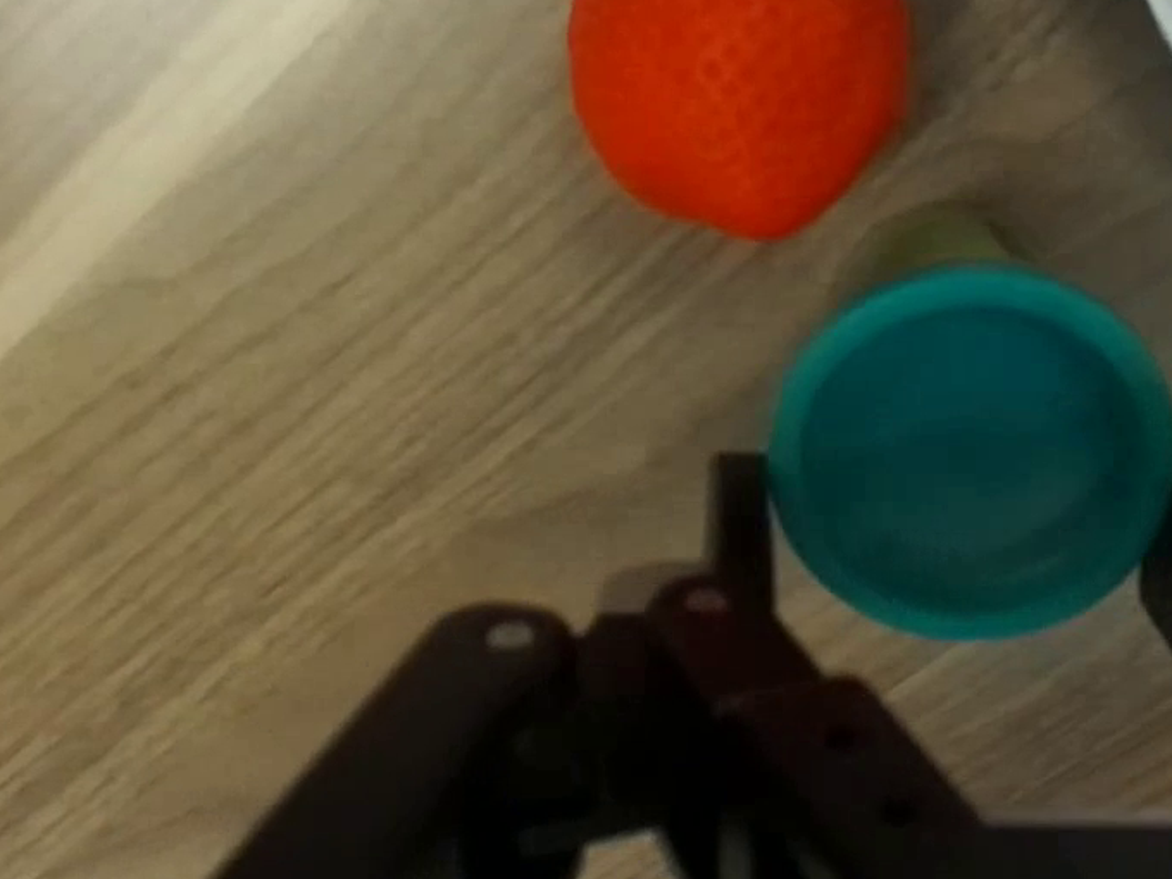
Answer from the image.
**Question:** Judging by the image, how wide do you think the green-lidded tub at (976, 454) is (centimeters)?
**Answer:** 5.2 cm

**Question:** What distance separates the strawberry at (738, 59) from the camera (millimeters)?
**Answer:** 150 mm

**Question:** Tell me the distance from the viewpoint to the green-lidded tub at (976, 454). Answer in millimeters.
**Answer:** 169 mm

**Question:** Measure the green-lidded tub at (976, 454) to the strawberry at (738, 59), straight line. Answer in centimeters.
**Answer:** 6.1 cm

